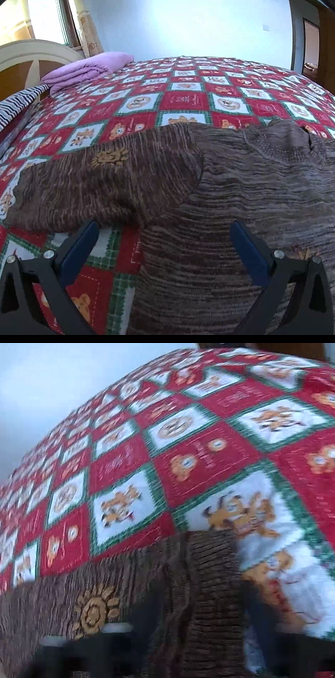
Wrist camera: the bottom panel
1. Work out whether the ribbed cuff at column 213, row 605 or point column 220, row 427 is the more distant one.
Point column 220, row 427, by depth.
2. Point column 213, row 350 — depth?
About 519 millimetres from the camera.
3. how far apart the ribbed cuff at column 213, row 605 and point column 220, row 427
I get 199 millimetres.
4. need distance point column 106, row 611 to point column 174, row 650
75 millimetres or so.
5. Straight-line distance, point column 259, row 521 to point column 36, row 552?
Just about 296 millimetres.
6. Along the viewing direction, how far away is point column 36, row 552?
275 millimetres, roughly.
